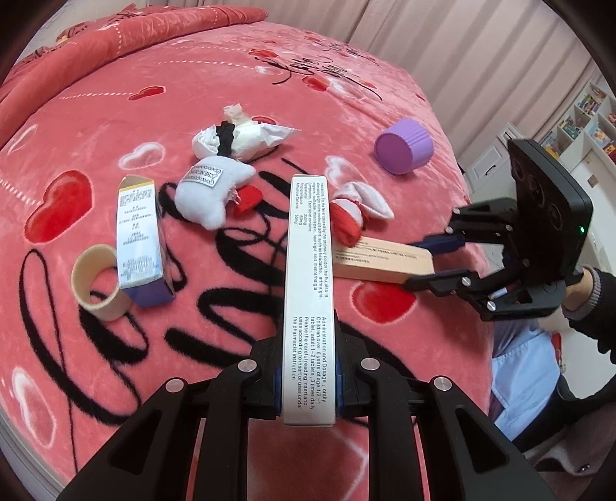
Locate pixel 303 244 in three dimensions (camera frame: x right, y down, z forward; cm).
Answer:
(-0.1, -0.8, 9.7)

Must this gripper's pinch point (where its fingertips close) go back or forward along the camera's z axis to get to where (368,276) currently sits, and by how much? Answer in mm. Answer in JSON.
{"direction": "forward", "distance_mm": 40}

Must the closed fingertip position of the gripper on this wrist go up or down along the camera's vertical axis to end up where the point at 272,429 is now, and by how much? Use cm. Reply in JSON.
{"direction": "down", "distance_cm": 5.6}

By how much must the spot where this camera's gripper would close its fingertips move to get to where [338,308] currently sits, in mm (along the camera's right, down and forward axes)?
(22, -6, 28)

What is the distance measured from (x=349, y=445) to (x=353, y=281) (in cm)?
11.4

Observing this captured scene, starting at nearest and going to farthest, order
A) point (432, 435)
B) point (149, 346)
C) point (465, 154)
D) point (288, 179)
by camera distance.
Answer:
point (432, 435) → point (149, 346) → point (288, 179) → point (465, 154)

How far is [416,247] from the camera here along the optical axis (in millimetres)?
183

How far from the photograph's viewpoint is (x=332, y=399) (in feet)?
0.229

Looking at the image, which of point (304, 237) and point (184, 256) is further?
point (184, 256)

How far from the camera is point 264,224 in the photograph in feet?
0.569

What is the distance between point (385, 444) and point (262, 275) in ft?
0.415

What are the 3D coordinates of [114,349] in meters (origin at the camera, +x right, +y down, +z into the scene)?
(-0.113, 0.050, 0.100)

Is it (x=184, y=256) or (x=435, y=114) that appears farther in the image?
(x=435, y=114)

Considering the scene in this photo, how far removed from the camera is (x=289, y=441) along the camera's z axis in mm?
106

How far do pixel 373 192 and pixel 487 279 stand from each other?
0.394 ft

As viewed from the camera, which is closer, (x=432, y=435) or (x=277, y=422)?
(x=432, y=435)

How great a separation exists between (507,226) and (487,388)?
6.24 inches

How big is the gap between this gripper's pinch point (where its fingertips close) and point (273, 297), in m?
0.031

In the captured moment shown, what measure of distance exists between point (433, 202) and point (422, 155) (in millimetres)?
61

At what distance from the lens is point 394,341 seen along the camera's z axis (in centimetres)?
15.6

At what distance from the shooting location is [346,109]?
0.322 meters

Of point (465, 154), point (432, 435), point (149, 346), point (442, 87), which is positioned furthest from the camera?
point (465, 154)

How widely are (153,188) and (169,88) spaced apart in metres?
0.285

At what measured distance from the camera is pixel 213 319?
0.131m

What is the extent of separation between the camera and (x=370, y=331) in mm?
156

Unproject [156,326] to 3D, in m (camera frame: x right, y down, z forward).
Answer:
(-0.088, 0.036, 0.116)

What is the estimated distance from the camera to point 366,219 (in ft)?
0.623
